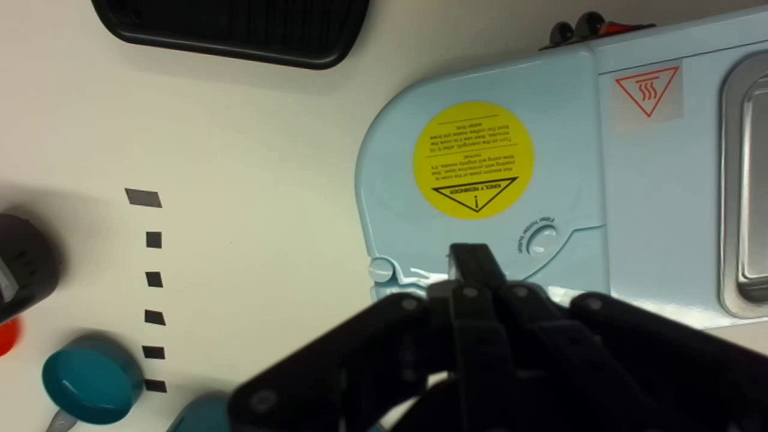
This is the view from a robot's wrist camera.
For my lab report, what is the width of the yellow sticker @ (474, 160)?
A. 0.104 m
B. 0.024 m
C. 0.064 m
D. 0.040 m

C.

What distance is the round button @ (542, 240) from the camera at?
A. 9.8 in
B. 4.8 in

A.

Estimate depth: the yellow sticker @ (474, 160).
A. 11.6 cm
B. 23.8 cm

B.

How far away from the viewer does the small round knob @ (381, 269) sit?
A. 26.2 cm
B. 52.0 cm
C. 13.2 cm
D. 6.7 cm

A.

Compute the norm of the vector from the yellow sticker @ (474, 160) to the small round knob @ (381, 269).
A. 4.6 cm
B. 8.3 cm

B.

